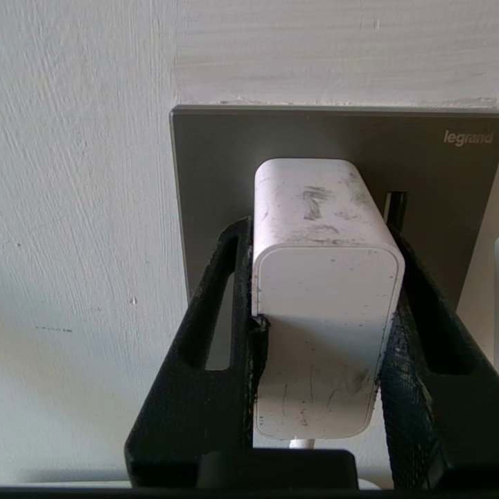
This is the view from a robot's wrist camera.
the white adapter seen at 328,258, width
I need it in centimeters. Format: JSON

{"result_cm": 3}

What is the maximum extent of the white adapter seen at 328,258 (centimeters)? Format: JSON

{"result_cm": 7}

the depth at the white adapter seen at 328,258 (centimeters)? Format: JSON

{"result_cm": 9}

